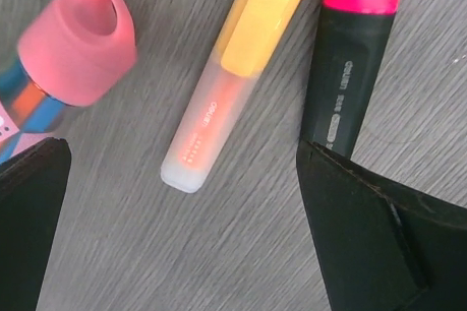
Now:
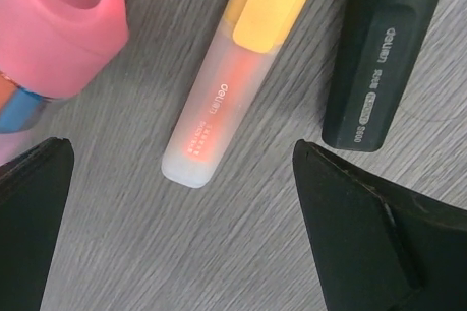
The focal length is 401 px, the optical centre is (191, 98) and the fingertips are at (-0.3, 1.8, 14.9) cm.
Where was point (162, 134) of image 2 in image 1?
[162, 144]
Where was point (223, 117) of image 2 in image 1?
[213, 130]
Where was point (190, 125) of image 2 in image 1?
[185, 136]
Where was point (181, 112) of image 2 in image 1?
[179, 125]
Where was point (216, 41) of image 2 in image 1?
[208, 66]
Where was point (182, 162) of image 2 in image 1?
[178, 168]
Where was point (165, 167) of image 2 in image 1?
[163, 173]
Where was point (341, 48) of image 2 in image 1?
[311, 77]
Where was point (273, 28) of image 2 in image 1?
[253, 58]
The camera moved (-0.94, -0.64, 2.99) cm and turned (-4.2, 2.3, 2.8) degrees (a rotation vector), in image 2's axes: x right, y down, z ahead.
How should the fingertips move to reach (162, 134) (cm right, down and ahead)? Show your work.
Same point in image 1: (162, 144)
Lens distortion: small
With the camera's turn undone = (162, 144) rotated by (4.2, -2.3, -2.8) degrees = (148, 116)
Disparity in y = 116 - 134 = -18 px
Pixels from centre = 116 - 98 = 18 px
Depth = (focal length · move down - pixels from centre · move ahead) / disparity = (401 · (-0.64) - 18 · 2.99) / (-18) = (-256.64 - 53.82) / (-18) = -310.46 / (-18) = 17.2 cm
Right of the camera = (x - centre x) · depth / focal length = (162 - 191) · 17.2 / 401 = -1.2 cm
Down from the camera = (y - centre y) · depth / focal length = (134 - 98) · 17.2 / 401 = 1.5 cm
From the fingertips = (right, down, depth) - fingertips = (-1.2, 1.5, 17.2) - (-0.3, 1.8, 14.9) = (-0.9, -0.3, 2.3) cm
Is that point where the fingertips would close? no
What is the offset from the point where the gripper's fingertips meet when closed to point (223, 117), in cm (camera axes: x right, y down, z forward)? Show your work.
Same point in image 1: (213, 130)
Lens distortion: small
With the camera's turn undone = (213, 130) rotated by (4.2, -2.3, -2.8) degrees = (198, 100)
Disparity in x = 198 - 223 = -25 px
Pixels from centre = 198 - 191 = 7 px
Depth = (focal length · move right - pixels from centre · move ahead) / disparity = (401 · (-0.94) - 7 · 2.99) / (-25) = (-376.94 - 20.93) / (-25) = -397.87 / (-25) = 15.9 cm
Right of the camera = (x - centre x) · depth / focal length = (223 - 191) · 15.9 / 401 = 1.3 cm
Down from the camera = (y - centre y) · depth / focal length = (117 - 98) · 15.9 / 401 = 0.8 cm
From the fingertips = (right, down, depth) - fingertips = (1.3, 0.8, 15.9) - (-0.3, 1.8, 14.9) = (1.6, -1.0, 1.0) cm
Is that point where the fingertips would close? maybe
